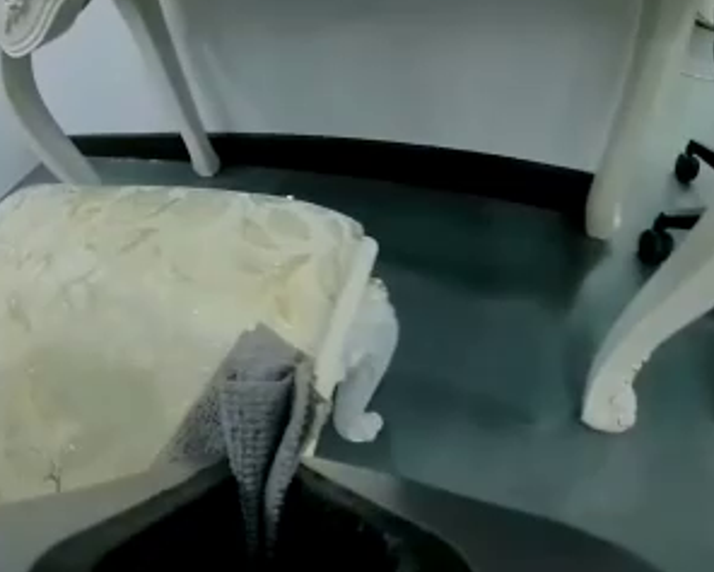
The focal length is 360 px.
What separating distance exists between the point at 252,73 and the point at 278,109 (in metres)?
0.103

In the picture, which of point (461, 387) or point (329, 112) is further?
point (329, 112)

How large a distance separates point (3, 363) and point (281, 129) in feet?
2.665

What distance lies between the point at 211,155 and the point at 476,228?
67.7cm

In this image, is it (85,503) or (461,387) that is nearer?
(85,503)

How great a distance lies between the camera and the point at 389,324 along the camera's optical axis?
0.266 metres

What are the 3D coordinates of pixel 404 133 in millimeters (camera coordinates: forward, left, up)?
(739, -106, 315)

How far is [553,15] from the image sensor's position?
18.86 inches

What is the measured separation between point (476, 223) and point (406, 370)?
343 millimetres

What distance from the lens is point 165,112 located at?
864mm

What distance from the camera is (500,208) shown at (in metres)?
0.751

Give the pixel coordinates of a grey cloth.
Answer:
(259, 394)

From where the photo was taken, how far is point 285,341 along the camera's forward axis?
14.1cm

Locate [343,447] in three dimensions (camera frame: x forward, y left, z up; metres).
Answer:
(0.512, 0.013, -0.235)

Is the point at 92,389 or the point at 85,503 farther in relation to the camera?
the point at 92,389

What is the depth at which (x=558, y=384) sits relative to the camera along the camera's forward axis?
0.540m

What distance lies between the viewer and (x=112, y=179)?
3.248 feet

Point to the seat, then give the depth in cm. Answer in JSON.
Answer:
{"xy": [85, 341], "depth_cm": 12.9}

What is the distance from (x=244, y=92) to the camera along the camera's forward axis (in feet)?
2.495
